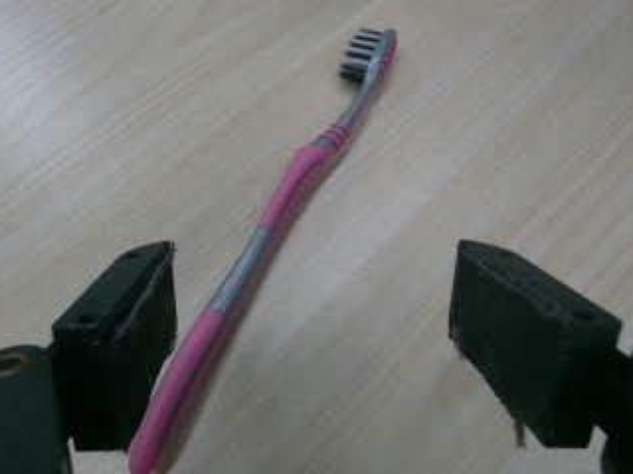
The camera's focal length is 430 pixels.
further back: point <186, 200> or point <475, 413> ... point <186, 200>
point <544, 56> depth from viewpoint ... 18.2 centimeters
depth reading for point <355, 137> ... 16.6 centimeters
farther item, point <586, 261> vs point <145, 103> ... point <145, 103>
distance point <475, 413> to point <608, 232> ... 7.6 centimeters
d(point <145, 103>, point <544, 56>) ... 16.6 centimeters
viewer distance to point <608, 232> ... 14.7 centimeters
